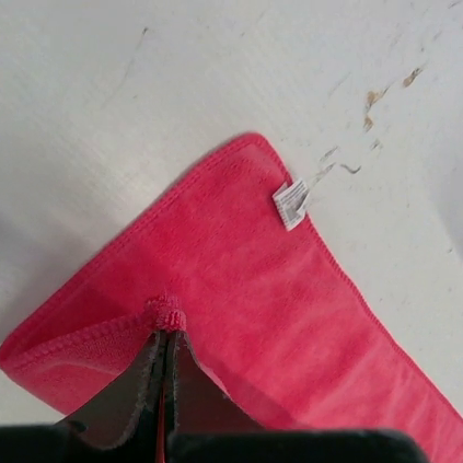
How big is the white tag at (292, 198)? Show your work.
Real span ≈ 2.4 cm
Opposite edges: (286, 182), (301, 221)
Span in pixels = √((301 − 286)² + (221 − 182)²) = 42 px
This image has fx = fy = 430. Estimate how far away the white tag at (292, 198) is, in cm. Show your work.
Depth = focal length × real span / span in pixels = 430 × 2.4 / 42 = 24.6 cm
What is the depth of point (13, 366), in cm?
20.1
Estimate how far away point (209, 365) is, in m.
0.254
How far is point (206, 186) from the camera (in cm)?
22.0
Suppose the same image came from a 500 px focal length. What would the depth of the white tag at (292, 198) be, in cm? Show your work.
Depth = focal length × real span / span in pixels = 500 × 2.4 / 42 = 28.6 cm
